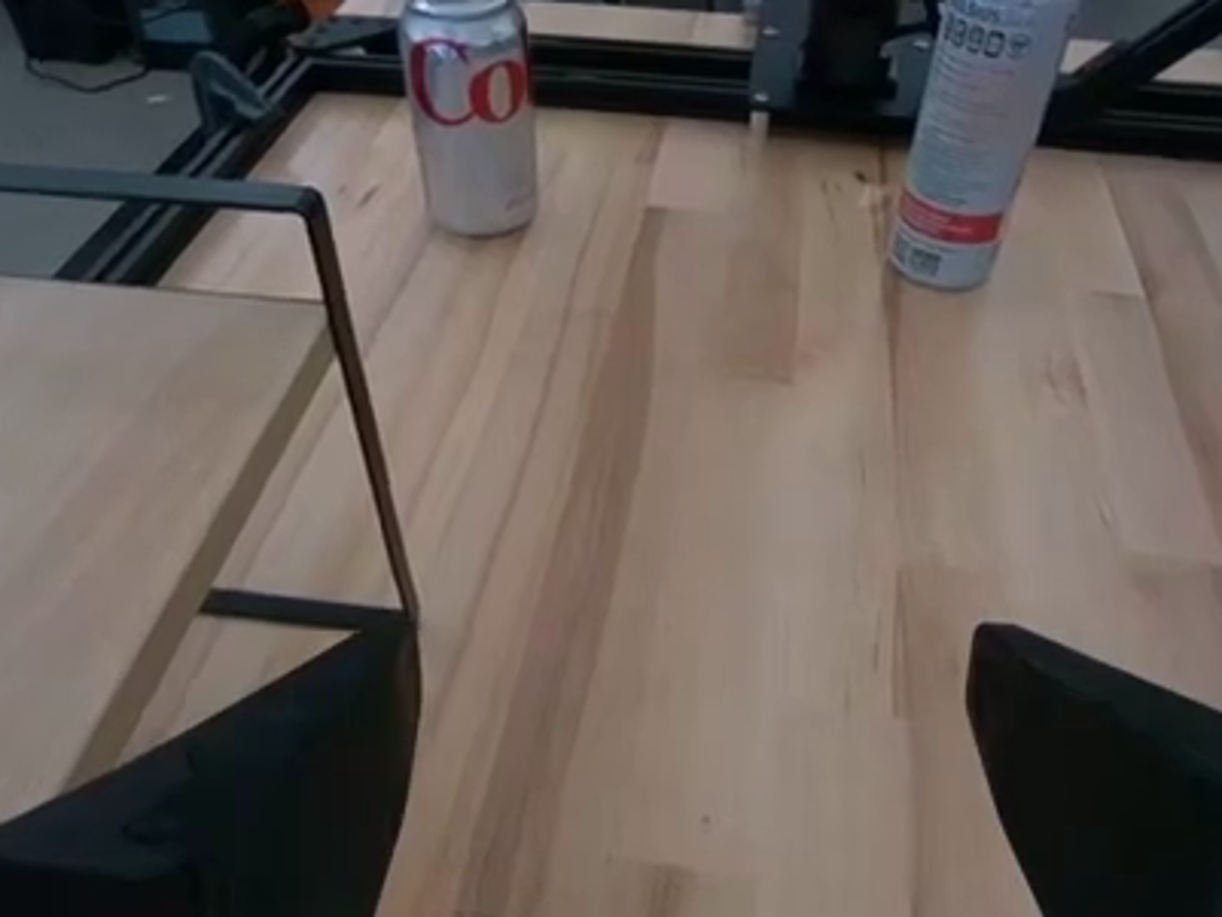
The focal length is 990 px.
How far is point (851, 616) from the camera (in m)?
0.38
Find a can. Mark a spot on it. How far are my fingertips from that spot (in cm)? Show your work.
Where the fingertips would meet: at (723, 679), depth ≈ 11.0 cm
Can: at (464, 35), depth ≈ 47.8 cm
Ahead = object depth − fingertip depth = 47.8 − 11.0 = 36.8 cm
Right of the fingertips ≈ -9.1 cm
Down from the fingertips ≈ -24.9 cm
Total distance = √(ahead² + right² + down²) = √(36.8² + (-9.1)² + (-24.9)²) = 45.4 cm
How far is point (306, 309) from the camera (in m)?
0.26
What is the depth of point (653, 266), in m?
0.54
